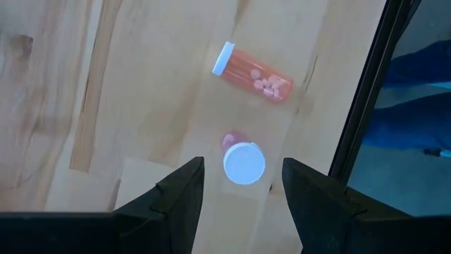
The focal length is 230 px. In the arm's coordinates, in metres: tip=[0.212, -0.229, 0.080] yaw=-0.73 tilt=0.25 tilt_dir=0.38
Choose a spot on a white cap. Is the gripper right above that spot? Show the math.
White cap: pixel (244, 164)
Going straight down, the gripper lands at: (234, 148)
Gap right in the image ~ 0.007 m
Gap up in the image ~ -0.011 m
Image right, in the arm's axes = (cos(yaw), sin(yaw)) = (cos(-0.73), sin(-0.73)) = (0.745, -0.667)
Image up, in the arm's axes = (-sin(yaw), cos(yaw)) = (0.667, 0.745)
Move = gap right * image right + gap up * image up = 0.007 * (0.745, -0.667) + (-0.011) * (0.667, 0.745) = (-0.002, -0.013) m
Target = tip + move = (0.212, -0.229) + (-0.002, -0.013) = (0.210, -0.242) m
Distance to move = sqrt((-0.002)**2 + (-0.013)**2) = 0.013 m
Lined up (within 0.02 m)? 0.013 < 0.02, so yes
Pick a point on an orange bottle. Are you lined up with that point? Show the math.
Orange bottle: pixel (238, 68)
Going straight down, the gripper lands at: (234, 148)
Gap right in the image ~ 0.011 m
Gap up in the image ~ 0.061 m
Image right, in the arm's axes = (cos(yaw), sin(yaw)) = (cos(-0.73), sin(-0.73)) = (0.745, -0.667)
Image up, in the arm's axes = (-sin(yaw), cos(yaw)) = (0.667, 0.745)
Move = gap right * image right + gap up * image up = 0.011 * (0.745, -0.667) + 0.061 * (0.667, 0.745) = (0.049, 0.038) m
Target = tip + move = (0.212, -0.229) + (0.049, 0.038) = (0.261, -0.191) m
Distance to move = sqrt(0.049**2 + 0.038**2) = 0.062 m
Lined up (within 0.02 m)? 0.062 >= 0.02, so no
